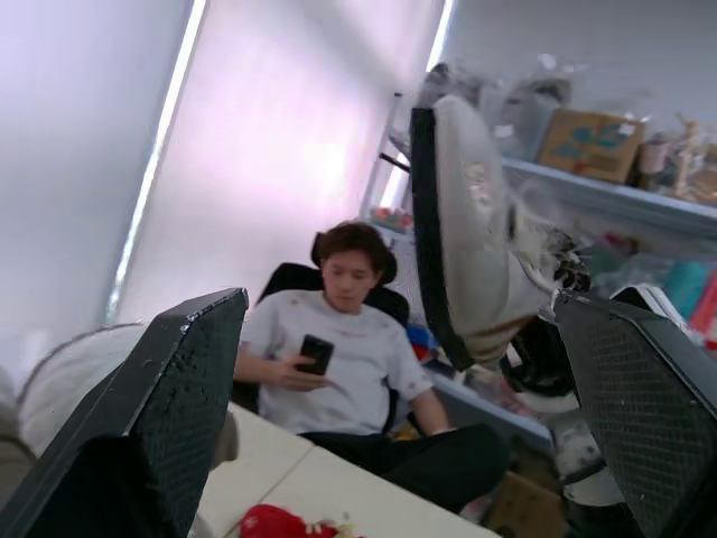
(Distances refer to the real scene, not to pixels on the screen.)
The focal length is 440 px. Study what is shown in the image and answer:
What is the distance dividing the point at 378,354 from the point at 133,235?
27.84 inches

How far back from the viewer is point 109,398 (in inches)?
2.38

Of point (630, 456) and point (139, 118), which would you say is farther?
point (139, 118)

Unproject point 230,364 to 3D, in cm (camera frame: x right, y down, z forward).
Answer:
(-2.8, 2.0, 9.3)

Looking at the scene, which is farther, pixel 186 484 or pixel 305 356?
pixel 305 356

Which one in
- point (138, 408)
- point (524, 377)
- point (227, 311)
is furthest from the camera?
point (524, 377)

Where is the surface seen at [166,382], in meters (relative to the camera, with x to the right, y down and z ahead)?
(-0.028, 0.017, 0.064)

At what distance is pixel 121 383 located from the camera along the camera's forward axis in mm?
62

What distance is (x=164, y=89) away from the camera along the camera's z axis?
0.979 m

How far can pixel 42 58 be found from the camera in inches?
30.42

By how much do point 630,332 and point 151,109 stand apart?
3.587ft

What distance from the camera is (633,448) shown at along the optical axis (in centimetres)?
7.4

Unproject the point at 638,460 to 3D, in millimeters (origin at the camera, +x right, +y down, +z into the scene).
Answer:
(46, 32, 73)

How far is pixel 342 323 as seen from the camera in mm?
1253

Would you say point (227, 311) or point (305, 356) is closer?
point (227, 311)

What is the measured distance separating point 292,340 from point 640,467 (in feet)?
3.714

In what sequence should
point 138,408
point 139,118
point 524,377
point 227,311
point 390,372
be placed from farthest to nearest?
point 390,372 → point 139,118 → point 524,377 → point 227,311 → point 138,408

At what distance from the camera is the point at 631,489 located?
0.076m

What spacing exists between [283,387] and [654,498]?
101.6 centimetres

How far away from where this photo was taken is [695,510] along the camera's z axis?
62 millimetres

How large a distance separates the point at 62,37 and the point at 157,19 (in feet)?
0.659

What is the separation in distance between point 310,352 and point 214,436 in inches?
36.56

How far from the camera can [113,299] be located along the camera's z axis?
1.050 meters
